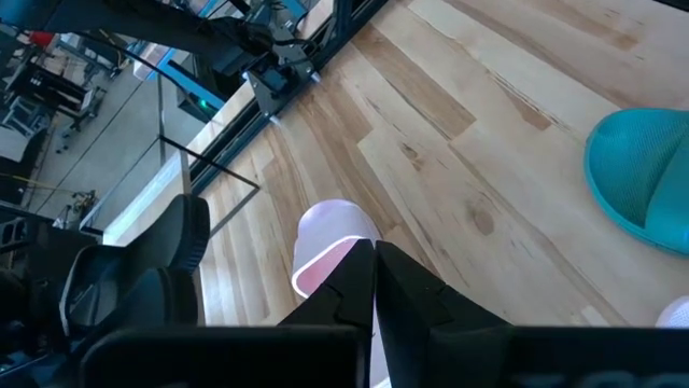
Does the pale pink rubber slide seen at <336, 224> sit on the left-hand side of the gripper in this picture? Write 1 for yes and 0 for no.

1

How far in the gripper's pointing direction does the pale pink rubber slide seen at <336, 224> lie beyond the fingertips? Tell me briefly.

24.9 cm forward.

